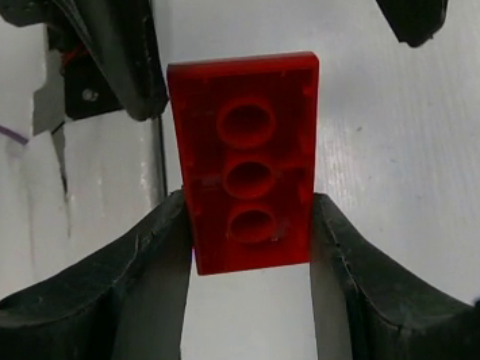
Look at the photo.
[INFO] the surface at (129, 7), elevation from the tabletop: 30.0 centimetres
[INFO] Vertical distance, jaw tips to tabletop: 23.4 centimetres
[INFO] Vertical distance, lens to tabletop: 37.0 centimetres
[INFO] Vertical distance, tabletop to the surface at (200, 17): 0.0 centimetres
